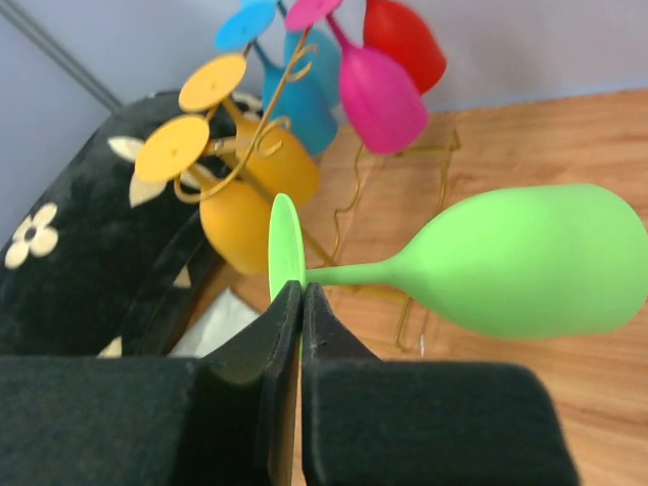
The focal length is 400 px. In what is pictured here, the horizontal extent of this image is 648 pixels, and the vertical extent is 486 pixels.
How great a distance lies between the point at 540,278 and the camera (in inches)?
6.74

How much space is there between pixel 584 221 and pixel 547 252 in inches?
1.07

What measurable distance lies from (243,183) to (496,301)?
0.28 metres

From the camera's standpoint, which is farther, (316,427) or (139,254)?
(139,254)

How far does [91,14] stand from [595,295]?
2.918 ft

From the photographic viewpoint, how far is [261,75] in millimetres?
743

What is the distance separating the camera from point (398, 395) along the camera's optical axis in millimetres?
32

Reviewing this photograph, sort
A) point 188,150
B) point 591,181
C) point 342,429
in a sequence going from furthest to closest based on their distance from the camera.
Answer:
1. point 591,181
2. point 188,150
3. point 342,429

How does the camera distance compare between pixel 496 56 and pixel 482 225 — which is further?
pixel 496 56

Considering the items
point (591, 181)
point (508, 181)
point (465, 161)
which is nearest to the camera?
point (591, 181)

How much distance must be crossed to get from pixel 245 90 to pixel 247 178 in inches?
18.76

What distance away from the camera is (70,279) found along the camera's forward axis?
0.55 m

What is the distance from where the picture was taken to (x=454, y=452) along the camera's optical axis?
1.15 inches

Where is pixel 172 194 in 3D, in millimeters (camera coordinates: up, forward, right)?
(73, 603, -232)

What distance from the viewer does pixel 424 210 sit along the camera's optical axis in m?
0.61

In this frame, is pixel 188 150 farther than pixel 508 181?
No

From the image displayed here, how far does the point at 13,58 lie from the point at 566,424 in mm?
1070

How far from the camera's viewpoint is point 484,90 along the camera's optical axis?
63.6 cm

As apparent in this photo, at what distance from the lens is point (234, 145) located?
1.050ft

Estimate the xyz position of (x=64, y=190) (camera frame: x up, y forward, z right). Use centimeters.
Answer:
(8.1, 60.7, -40.2)

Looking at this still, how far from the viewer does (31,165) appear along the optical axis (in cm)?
79.3

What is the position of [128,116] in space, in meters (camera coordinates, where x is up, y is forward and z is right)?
(0.212, 0.657, -0.328)

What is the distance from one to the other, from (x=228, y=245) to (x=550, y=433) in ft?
1.31
